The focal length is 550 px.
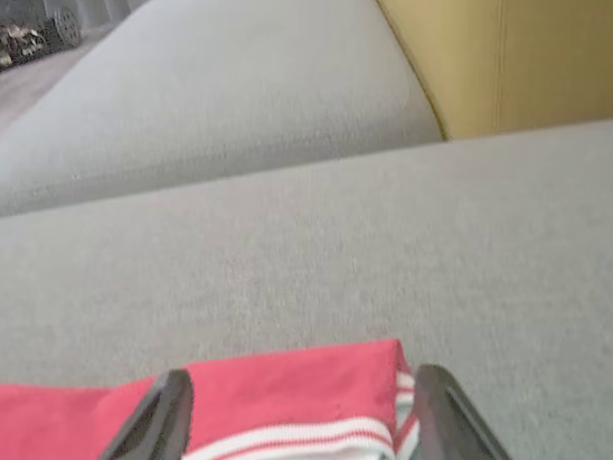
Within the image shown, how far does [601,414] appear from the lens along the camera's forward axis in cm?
18.5

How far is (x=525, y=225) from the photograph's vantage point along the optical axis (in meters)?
0.290

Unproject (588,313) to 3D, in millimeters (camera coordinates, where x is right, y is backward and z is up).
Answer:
(117, -228, -35)

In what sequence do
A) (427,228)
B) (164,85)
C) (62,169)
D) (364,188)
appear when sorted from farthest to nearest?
(164,85)
(62,169)
(364,188)
(427,228)

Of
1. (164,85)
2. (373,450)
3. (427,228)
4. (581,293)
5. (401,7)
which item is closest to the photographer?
(373,450)

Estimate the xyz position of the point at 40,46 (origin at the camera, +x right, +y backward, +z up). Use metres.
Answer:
(-1.419, -3.133, 0.964)

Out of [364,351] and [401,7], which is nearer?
[364,351]

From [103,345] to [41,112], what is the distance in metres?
0.588

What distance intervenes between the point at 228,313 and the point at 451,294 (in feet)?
0.343

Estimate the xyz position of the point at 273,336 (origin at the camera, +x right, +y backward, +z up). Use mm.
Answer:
(-15, -243, -47)

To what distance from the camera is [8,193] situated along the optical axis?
0.615 metres

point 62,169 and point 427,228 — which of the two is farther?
point 62,169

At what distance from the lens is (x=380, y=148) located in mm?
589

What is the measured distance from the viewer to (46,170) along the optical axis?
24.40 inches

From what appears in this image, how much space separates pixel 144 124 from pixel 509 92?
377 mm

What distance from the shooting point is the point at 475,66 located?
1.772ft

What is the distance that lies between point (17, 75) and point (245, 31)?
2.497m

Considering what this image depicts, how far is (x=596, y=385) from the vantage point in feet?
0.641

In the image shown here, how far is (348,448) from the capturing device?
0.167 meters

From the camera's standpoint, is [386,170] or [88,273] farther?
[386,170]

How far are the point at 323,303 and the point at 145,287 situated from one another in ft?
0.337

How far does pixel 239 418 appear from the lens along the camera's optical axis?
18.7 cm

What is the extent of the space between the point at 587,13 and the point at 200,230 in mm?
353
